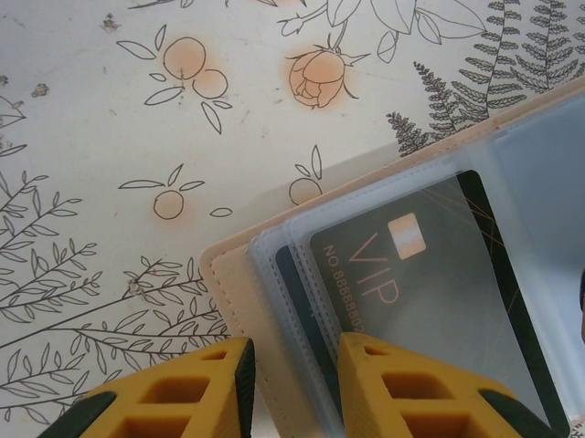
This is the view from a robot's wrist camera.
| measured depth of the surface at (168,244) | 101 millimeters |
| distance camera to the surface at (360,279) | 95 millimeters |
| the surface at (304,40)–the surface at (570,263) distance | 109 millimeters |
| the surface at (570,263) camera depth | 114 millimeters |
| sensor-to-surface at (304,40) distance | 109 millimeters |
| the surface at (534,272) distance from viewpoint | 109 millimeters |
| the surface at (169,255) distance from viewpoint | 101 millimeters |
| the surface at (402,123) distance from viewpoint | 113 millimeters |
